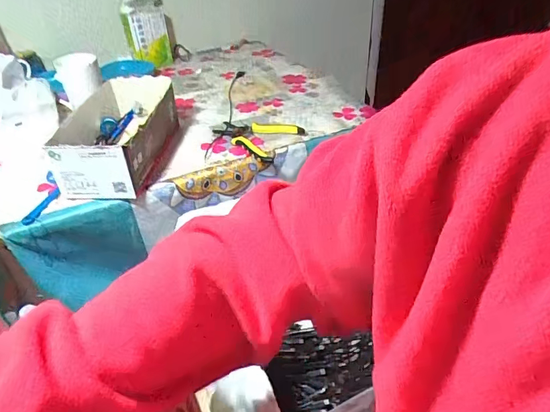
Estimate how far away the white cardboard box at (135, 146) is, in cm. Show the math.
Edges: (164, 75), (69, 199)
Actual span parallel to the image plane ≈ 27.2 cm
Span in pixels = √((164 − 69)² + (199 − 75)²) = 156 px
Focal length ≈ 420 px
Depth = focal length × actual span / span in pixels = 420 × 27.2 / 156 = 73.2 cm
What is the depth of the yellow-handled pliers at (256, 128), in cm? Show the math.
Edges: (212, 131), (306, 134)
Actual span parallel to the image plane ≈ 17.5 cm
Span in pixels = √((306 − 212)² + (134 − 131)²) = 94 px
Depth = focal length × actual span / span in pixels = 420 × 17.5 / 94 = 78.2 cm
